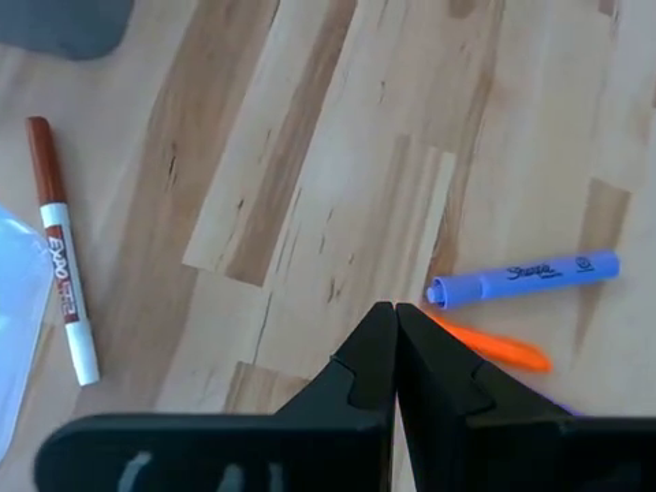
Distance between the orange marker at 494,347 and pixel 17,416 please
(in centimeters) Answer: 24.5
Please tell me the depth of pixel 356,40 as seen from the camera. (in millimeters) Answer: 276
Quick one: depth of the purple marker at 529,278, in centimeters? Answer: 25.0
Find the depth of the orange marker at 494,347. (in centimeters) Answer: 24.6
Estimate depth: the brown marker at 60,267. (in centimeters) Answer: 22.8
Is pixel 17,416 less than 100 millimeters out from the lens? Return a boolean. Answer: False
